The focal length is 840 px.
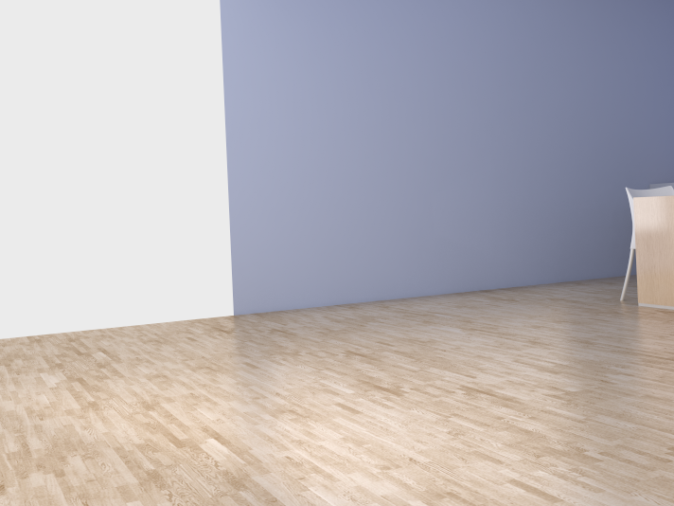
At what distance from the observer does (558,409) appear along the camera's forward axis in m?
2.86

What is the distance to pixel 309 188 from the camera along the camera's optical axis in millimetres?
6330

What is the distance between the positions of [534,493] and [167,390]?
75.2 inches

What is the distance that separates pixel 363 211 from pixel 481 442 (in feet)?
13.4

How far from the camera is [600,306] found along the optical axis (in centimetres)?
554

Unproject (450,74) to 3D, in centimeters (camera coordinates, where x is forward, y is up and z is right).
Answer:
(682, 147, 93)

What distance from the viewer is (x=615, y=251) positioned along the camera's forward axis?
25.0 ft

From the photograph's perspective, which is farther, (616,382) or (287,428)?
(616,382)

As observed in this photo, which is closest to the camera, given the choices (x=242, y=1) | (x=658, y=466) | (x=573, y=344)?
(x=658, y=466)

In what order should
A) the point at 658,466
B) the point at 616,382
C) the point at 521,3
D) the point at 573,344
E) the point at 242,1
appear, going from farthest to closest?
the point at 521,3 → the point at 242,1 → the point at 573,344 → the point at 616,382 → the point at 658,466

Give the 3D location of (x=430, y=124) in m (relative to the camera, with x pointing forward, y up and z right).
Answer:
(6.76, 1.04, 0.76)

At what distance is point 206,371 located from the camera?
3.95 metres

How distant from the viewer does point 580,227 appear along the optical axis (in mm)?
7431

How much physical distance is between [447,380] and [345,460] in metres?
1.11

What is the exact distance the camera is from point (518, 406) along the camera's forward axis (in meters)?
2.95

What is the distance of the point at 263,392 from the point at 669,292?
3017 mm

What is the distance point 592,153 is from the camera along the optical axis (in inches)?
294

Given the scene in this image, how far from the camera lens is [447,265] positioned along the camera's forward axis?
22.5 ft

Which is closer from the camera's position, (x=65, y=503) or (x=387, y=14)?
(x=65, y=503)

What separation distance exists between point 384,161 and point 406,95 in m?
0.58

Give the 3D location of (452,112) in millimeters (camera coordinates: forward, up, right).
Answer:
(6838, 1159, 948)

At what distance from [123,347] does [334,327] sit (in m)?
1.24

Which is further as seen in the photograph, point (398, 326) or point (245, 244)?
point (245, 244)
